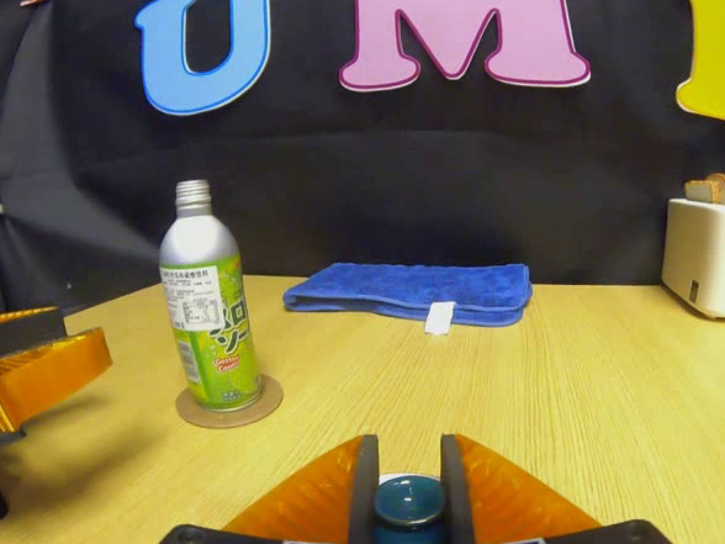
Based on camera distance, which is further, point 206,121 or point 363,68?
point 206,121

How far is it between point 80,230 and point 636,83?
1.21 m

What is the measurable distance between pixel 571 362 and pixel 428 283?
312 millimetres

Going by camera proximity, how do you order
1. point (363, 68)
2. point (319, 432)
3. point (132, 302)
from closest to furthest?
point (319, 432), point (363, 68), point (132, 302)

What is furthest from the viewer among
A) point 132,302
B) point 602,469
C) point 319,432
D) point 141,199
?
point 141,199

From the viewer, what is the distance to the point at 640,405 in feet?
0.84

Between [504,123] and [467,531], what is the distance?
604 mm

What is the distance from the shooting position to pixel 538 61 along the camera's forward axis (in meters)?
0.47

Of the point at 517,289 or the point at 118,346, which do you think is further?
the point at 517,289

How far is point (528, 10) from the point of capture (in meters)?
0.43

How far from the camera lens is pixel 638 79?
0.43 m

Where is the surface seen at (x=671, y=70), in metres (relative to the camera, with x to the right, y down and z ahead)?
(0.472, -0.364, 0.400)

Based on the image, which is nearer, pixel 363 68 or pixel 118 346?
pixel 118 346

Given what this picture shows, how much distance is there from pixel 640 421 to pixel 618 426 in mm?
22

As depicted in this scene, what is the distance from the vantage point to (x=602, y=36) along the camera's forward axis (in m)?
0.42

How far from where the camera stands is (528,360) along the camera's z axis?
0.38 meters

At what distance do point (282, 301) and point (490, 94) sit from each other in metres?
0.50

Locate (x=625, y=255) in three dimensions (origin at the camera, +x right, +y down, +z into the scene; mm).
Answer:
(459, -32, 585)

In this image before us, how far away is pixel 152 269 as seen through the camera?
85.0cm

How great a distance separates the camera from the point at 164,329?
1.753 ft

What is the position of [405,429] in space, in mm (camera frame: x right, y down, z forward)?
(30, 137, 280)

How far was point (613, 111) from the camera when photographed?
0.48 meters

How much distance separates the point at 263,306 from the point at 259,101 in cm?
39.9
